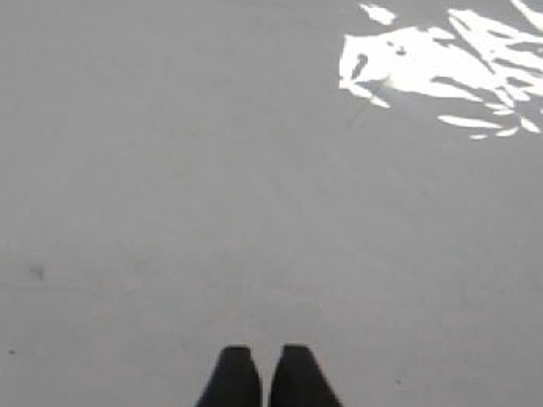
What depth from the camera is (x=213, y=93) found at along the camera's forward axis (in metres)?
0.18

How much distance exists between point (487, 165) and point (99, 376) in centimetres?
9.8

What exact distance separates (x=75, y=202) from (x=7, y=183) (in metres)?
0.02

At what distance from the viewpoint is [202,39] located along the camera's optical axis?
0.18 m

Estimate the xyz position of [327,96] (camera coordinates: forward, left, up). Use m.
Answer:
(0.181, -0.013, 0.025)

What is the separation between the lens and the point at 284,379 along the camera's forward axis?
0.331 ft

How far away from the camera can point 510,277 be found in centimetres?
16.9

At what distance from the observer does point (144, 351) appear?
0.17 meters

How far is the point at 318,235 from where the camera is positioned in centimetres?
17.3

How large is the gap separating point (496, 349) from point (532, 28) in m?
0.08

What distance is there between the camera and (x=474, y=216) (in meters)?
0.17

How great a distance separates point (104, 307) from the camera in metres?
0.17

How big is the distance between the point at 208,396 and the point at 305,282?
0.08 meters

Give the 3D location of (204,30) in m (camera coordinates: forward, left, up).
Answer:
(0.184, 0.016, 0.042)

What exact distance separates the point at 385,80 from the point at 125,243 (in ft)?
0.23

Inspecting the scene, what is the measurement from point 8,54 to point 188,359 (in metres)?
0.08

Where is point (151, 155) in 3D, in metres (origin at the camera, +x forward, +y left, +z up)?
(0.178, 0.028, 0.011)

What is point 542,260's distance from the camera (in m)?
0.17
